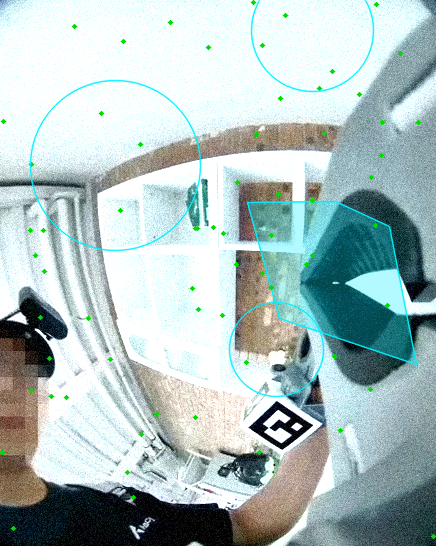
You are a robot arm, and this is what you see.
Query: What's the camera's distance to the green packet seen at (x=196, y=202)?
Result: ~21.1 inches
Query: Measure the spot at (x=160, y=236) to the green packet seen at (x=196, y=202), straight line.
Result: ~11.1 inches
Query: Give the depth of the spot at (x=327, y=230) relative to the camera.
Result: ~2.7 inches
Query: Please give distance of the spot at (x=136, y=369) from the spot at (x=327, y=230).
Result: ~87.1 inches
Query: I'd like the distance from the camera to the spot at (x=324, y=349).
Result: ~2.6 inches
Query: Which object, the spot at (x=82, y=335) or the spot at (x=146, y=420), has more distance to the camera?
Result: The spot at (x=146, y=420)
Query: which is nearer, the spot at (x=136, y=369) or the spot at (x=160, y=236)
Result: The spot at (x=160, y=236)
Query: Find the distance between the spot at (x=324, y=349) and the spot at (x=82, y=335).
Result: ~76.4 inches
